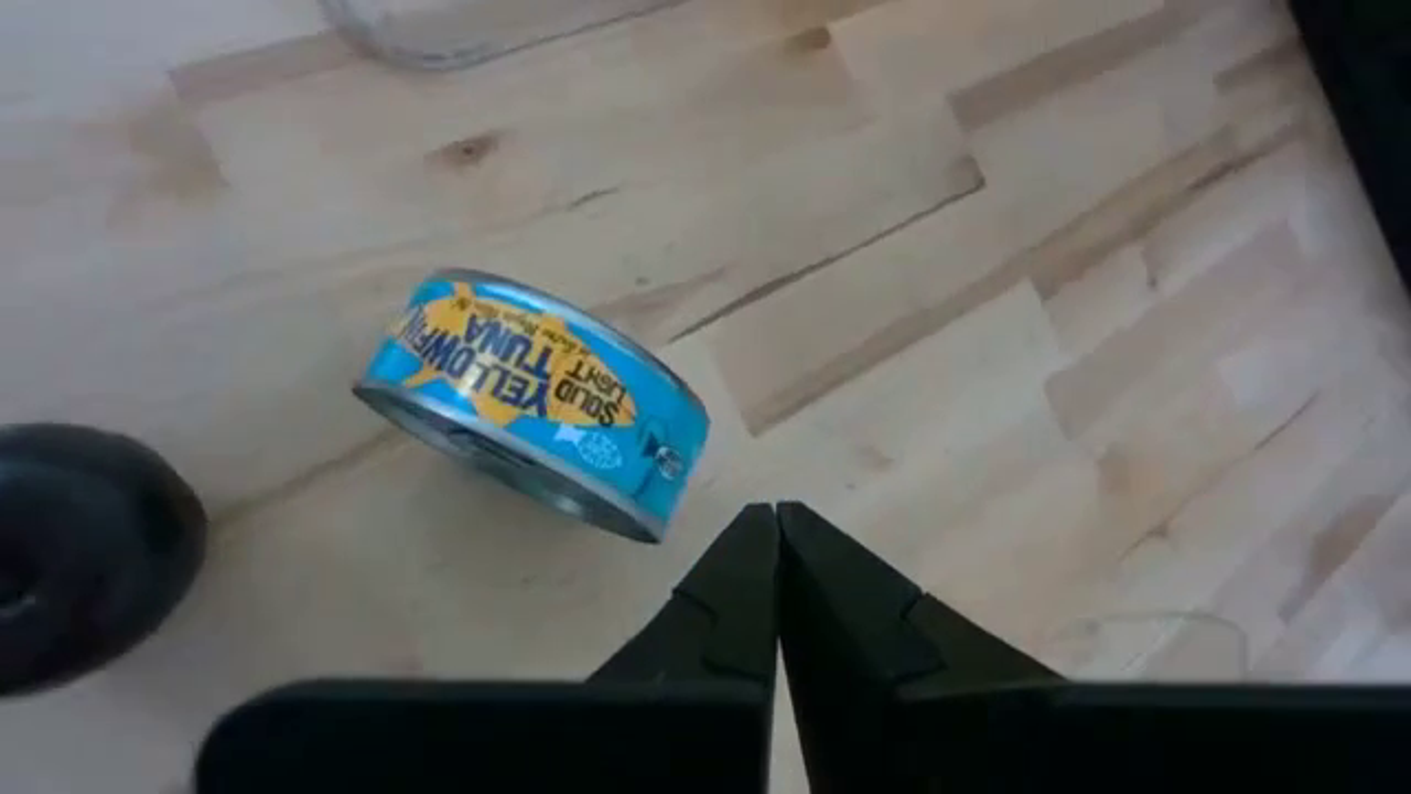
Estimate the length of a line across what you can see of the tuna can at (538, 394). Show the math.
True size ≈ 7.6 cm
Edges: (399, 321), (692, 475)
Size in pixels = √((692 − 399)² + (475 − 321)²) = 331 px
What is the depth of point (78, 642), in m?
0.147
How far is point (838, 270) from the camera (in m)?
0.278
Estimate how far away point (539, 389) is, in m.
0.148
